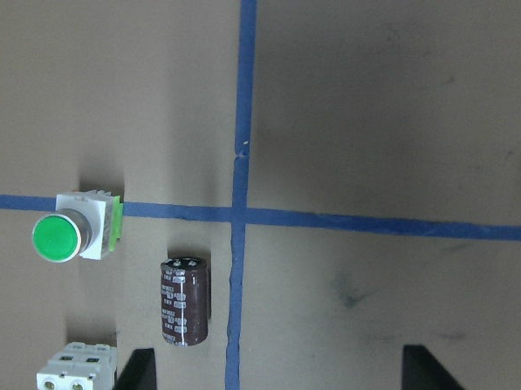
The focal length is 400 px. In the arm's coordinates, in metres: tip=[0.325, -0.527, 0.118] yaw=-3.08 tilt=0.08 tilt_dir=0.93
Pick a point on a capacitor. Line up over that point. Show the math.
Capacitor: pixel (184, 279)
Where the gripper would land: (270, 267)
Error right in the image ≈ -0.054 m
Error up in the image ≈ -0.001 m
Image right, in the arm's axes = (cos(yaw), sin(yaw)) = (cos(-3.08), sin(-3.08)) = (-0.998, -0.062)
Image up, in the arm's axes = (-sin(yaw), cos(yaw)) = (0.062, -0.998)
Move = error right × image right + error up × image up = -0.054 × (-0.998, -0.062) + (-0.001) × (0.062, -0.998) = (0.054, 0.004) m
Target = tip + move = (0.325, -0.527) + (0.054, 0.004) = (0.379, -0.523) m
Distance to move = √(0.054² + 0.004²) = 0.054 m
Lined up already (within 0.02 m)? 0.054 ≥ 0.02, so no
